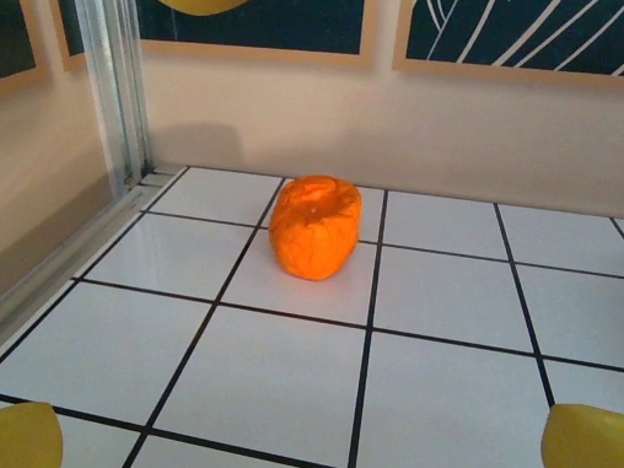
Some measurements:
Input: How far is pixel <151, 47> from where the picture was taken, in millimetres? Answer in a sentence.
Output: The range from the camera to pixel <151, 47> is 481 millimetres.
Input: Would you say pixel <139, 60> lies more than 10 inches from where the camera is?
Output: yes
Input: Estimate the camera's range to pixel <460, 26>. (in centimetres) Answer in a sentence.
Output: Pixel <460, 26> appears at a camera distance of 42.6 centimetres.
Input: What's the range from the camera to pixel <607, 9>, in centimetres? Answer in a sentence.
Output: Looking through the camera, pixel <607, 9> is about 40.2 centimetres away.
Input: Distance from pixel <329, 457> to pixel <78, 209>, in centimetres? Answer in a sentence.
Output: Pixel <329, 457> lies at a distance from pixel <78, 209> of about 34.7 centimetres.
